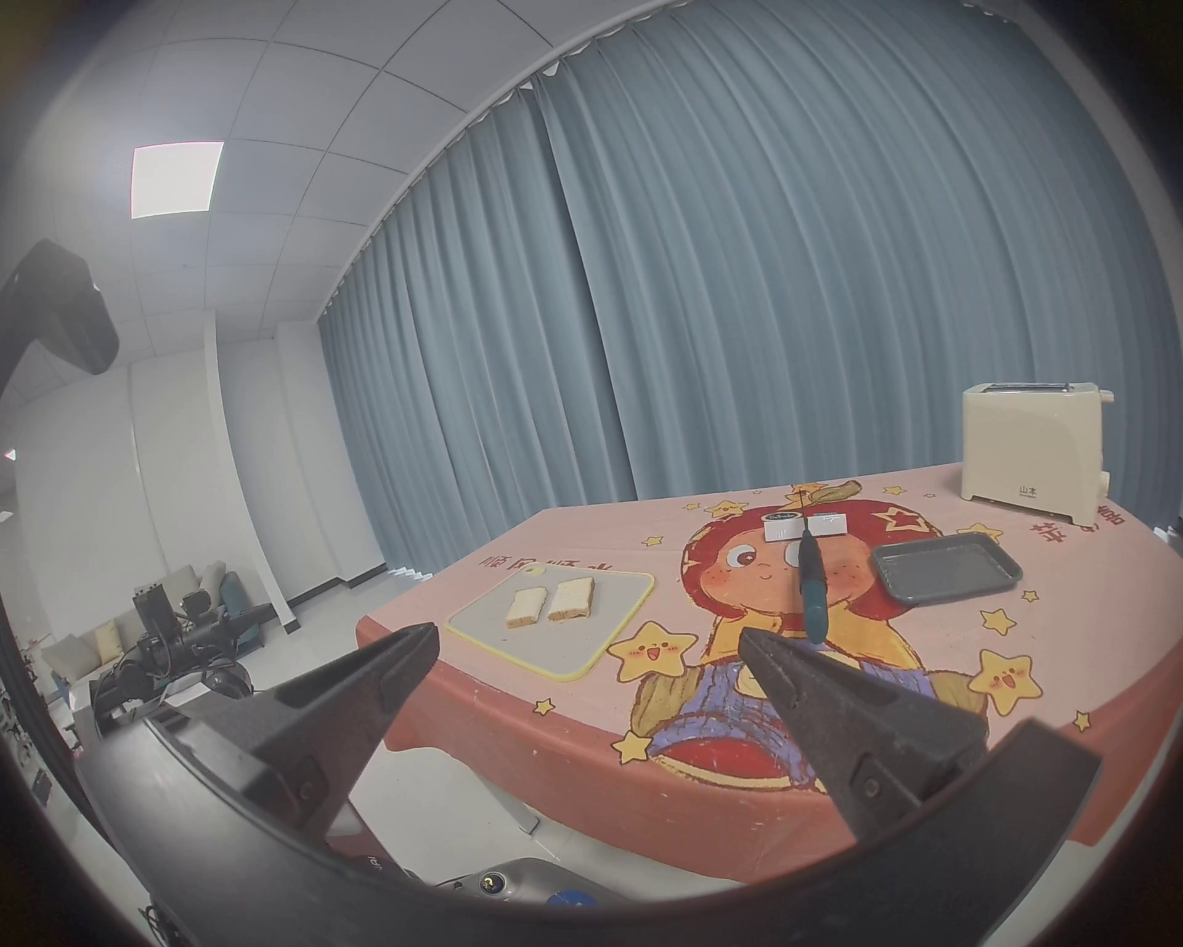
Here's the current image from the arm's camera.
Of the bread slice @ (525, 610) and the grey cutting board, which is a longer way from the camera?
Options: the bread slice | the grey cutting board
the bread slice
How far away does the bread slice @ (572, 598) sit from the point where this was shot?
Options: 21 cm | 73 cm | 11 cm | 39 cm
39 cm
